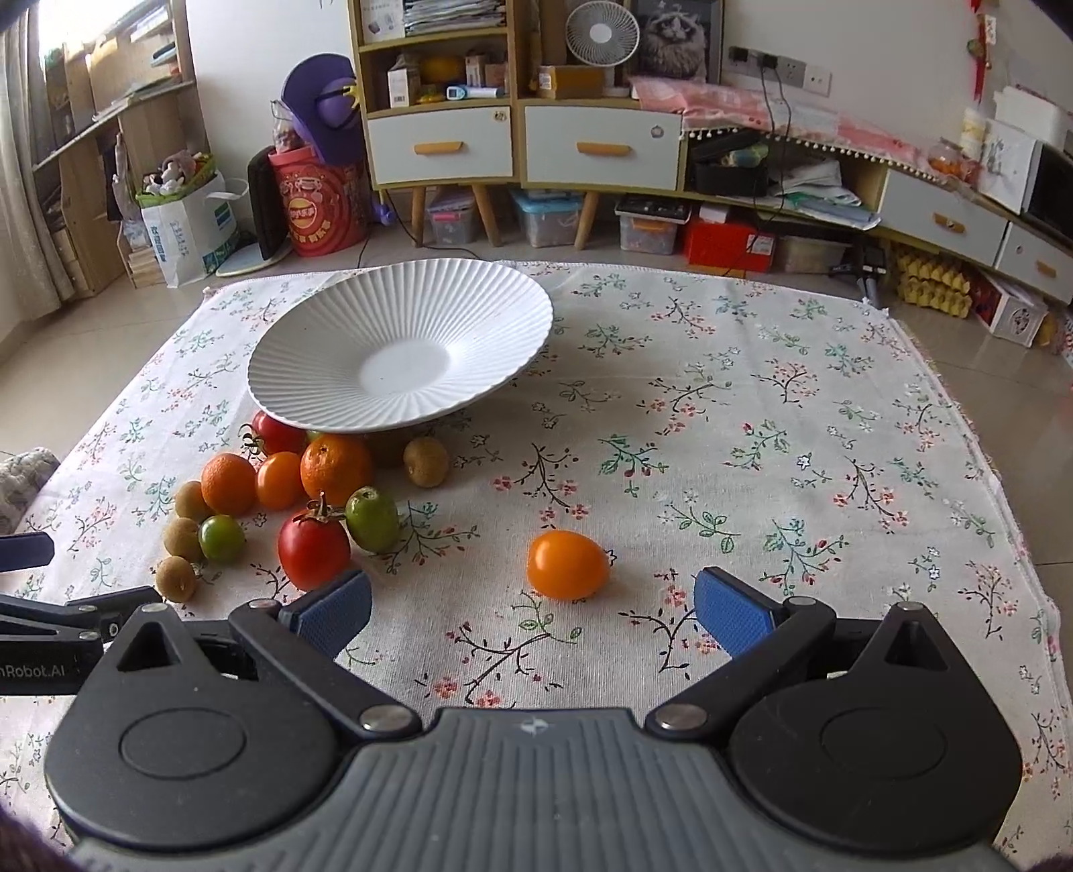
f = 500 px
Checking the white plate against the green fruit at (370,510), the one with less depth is the green fruit.
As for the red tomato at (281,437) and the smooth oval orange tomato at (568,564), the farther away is the red tomato.
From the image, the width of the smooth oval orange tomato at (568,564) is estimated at 4 cm.
